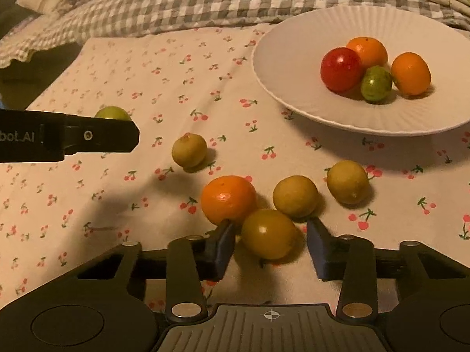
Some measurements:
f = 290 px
width of the yellow-green fruit, in cm?
~2.9 centimetres
Check which of the white plate and the yellow-green fruit is farther from the camera.
The white plate
How far would I have to move to get from the white plate near (x=292, y=72) to the red tomato near (x=341, y=68) in a straight line, in cm?
~4.6 centimetres
